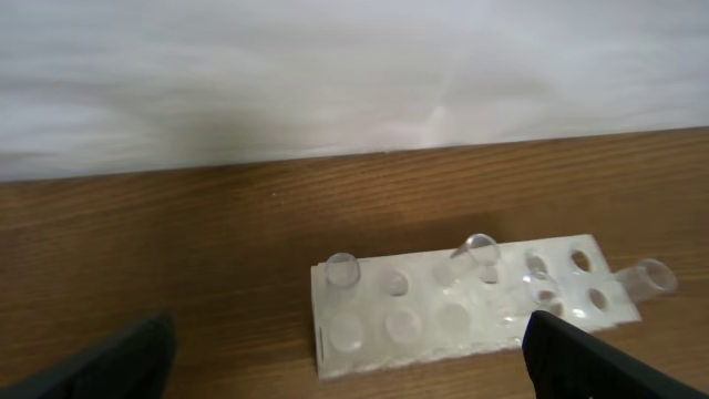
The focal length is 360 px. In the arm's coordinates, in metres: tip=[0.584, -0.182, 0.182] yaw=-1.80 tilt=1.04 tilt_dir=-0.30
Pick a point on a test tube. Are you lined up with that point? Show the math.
Test tube: at (648, 280)
Going straight down, the gripper lands at: (332, 375)
Offset right in the picture ≈ 0.165 m
Offset up in the picture ≈ 0.052 m
Picture right, in the arm's axes = (cos(yaw), sin(yaw)) = (cos(-1.80), sin(-1.80)) = (-0.227, -0.974)
Picture up, in the arm's axes = (-sin(yaw), cos(yaw)) = (0.974, -0.227)
Move = offset right * picture right + offset up * picture up = 0.165 * (-0.227, -0.974) + 0.052 * (0.974, -0.227) = (0.013, -0.173) m
Target = tip + move = (0.584, -0.182) + (0.013, -0.173) = (0.597, -0.355) m
Length of the move = sqrt(0.013^2 + (-0.173)^2) = 0.173 m
Lined up (within 0.02 m)? 0.173 >= 0.02, so no
